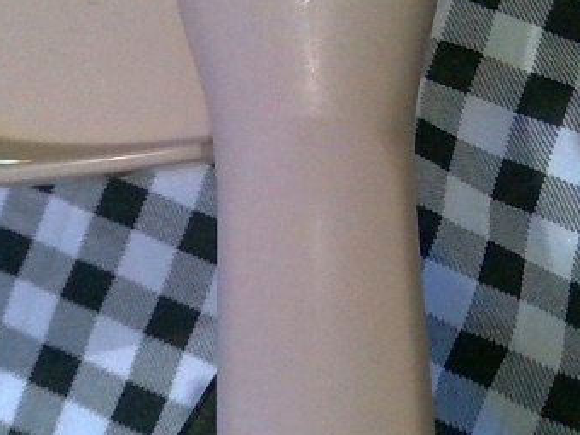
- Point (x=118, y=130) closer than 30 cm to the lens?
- Yes
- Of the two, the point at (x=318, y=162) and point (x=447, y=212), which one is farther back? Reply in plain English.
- Probably point (x=447, y=212).
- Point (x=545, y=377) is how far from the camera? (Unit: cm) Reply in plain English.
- About 14.7 cm.
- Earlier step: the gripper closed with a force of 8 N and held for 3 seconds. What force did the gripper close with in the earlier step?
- 8 N
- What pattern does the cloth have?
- Black, white and grey checks
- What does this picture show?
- A smooth, pale pinkish-beige, column-shaped object is seen up close in front of black and white checked cloth, with part of a flat beige object at the upper left.
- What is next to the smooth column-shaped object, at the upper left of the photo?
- A flat beige object with a shiny edge is next to it on the left.
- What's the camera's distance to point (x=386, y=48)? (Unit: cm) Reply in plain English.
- I'd estimate 7.8 cm.
